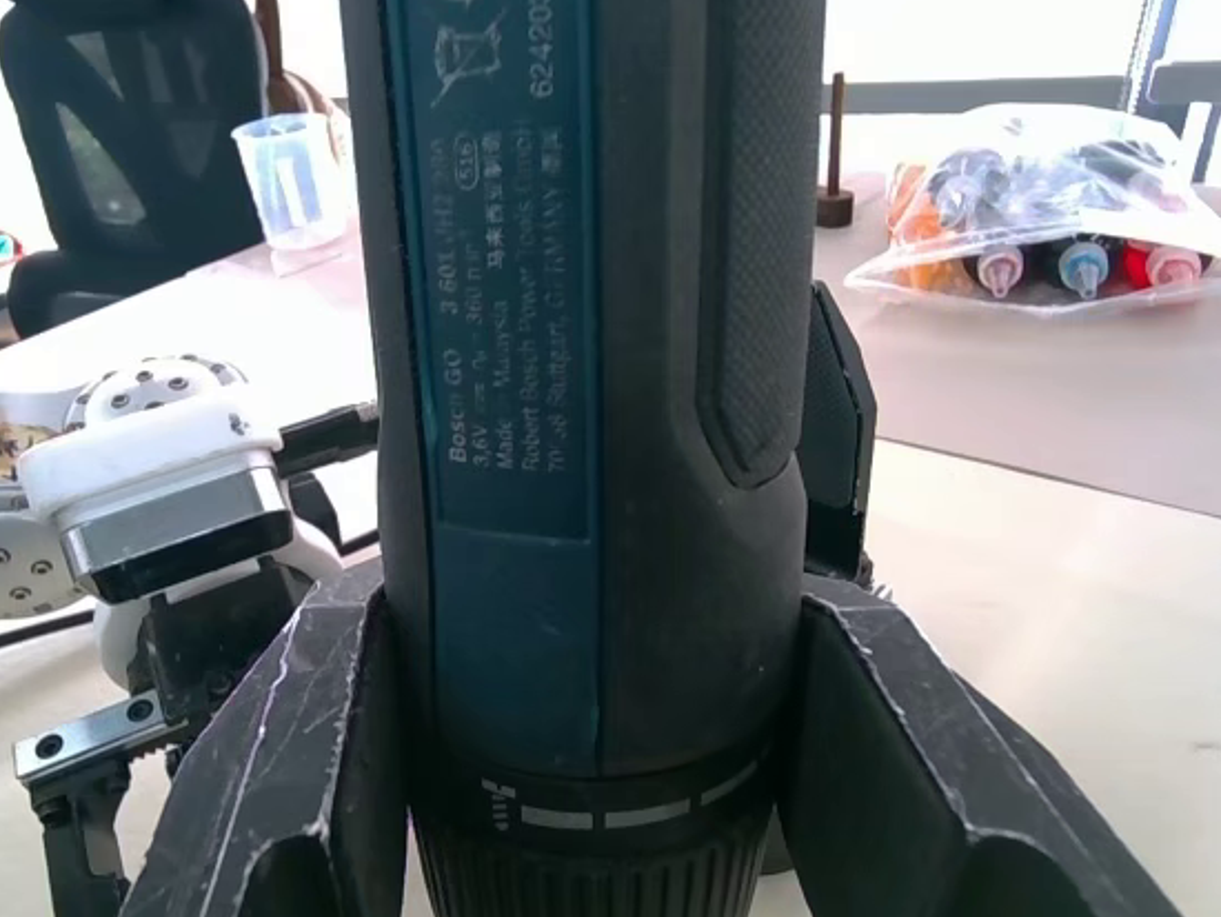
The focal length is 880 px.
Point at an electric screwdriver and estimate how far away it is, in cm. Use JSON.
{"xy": [587, 132], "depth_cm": 5.8}
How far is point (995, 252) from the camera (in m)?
0.440
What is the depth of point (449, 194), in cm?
6.1
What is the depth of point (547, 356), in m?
0.062
